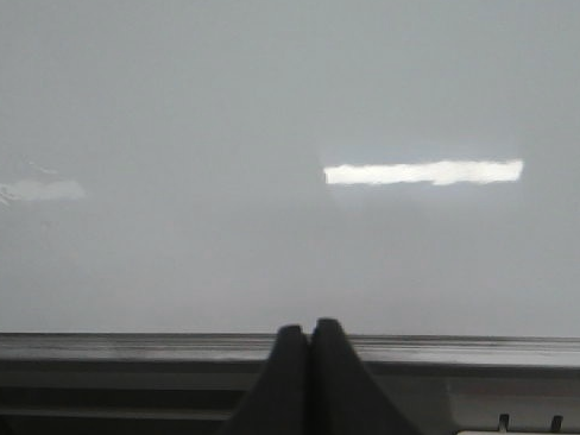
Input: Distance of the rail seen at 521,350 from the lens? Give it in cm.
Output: 36.0 cm, roughly.
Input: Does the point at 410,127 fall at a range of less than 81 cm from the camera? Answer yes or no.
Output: Yes
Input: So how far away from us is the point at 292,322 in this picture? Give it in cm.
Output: 38.7 cm or so.
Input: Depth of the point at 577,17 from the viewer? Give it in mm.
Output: Estimated at 320 mm.
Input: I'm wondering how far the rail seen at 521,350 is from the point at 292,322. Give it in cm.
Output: 14.5 cm or so.
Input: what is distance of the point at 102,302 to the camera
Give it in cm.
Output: Somewhere near 40.9 cm.
